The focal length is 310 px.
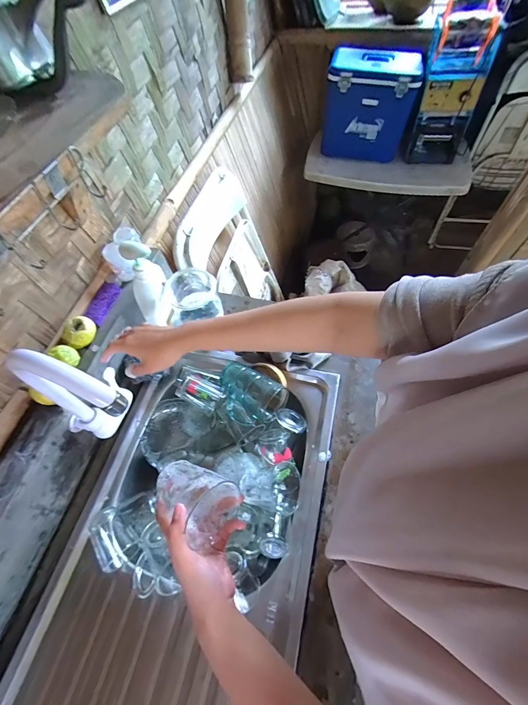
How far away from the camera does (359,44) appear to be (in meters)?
1.30

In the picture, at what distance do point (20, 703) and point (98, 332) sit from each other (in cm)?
55.9

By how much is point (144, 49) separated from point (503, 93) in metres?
1.50

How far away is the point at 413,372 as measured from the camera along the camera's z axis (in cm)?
25.2

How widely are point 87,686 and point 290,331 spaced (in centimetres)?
59.7

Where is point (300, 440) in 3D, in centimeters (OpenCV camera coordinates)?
(6.9, 16.9, 59.4)

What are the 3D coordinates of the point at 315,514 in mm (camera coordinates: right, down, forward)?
(85, 267, 511)

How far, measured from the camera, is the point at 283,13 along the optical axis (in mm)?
1422

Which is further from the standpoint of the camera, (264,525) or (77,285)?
(77,285)

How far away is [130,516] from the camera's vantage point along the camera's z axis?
0.55 m

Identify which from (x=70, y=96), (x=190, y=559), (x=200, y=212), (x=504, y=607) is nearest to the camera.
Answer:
(x=504, y=607)

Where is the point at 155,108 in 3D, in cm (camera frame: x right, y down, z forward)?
(-27.3, -61.2, 77.7)

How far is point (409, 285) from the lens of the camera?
0.29 meters

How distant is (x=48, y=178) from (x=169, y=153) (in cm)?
61.1

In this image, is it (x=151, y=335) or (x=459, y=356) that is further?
(x=151, y=335)

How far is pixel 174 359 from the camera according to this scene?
43.8 cm

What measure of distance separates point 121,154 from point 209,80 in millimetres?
543

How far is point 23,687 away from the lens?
445 millimetres

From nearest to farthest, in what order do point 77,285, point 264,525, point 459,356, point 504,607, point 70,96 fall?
point 504,607
point 459,356
point 70,96
point 264,525
point 77,285

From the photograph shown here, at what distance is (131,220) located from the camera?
2.385 feet

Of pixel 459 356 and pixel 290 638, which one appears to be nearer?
pixel 459 356

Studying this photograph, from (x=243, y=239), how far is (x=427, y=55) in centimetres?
105.3

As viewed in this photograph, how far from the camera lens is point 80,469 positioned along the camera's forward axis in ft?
1.89
